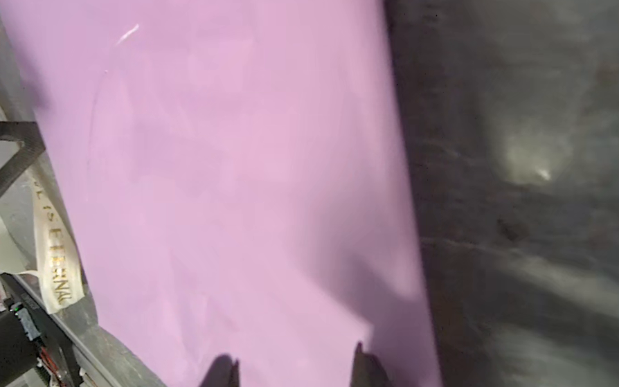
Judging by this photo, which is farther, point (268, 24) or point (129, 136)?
point (129, 136)

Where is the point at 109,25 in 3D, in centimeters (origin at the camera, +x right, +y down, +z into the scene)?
(-6.3, -5.0, 13.9)

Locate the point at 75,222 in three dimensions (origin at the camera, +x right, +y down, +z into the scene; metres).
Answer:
(-0.144, 0.015, 0.287)

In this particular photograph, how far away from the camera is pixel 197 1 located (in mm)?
103

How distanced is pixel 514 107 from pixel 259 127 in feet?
0.184

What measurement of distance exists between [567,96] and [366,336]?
0.266 ft

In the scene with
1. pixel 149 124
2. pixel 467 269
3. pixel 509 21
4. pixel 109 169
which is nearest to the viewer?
pixel 509 21

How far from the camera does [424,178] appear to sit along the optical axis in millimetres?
101

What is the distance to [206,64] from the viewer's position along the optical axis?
111mm

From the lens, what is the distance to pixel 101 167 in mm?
217

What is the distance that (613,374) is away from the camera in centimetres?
9.3

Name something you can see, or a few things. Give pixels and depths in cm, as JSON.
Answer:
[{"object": "paper", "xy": [196, 3], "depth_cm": 10.4}, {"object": "cream printed ribbon", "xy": [52, 247], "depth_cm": 31.3}]

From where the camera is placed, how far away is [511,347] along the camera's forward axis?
0.106 metres

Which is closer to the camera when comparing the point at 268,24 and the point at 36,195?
the point at 268,24

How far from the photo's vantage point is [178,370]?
0.813 feet

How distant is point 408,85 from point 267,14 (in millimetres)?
32

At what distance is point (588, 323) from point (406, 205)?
0.038m

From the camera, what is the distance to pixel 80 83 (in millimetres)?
191
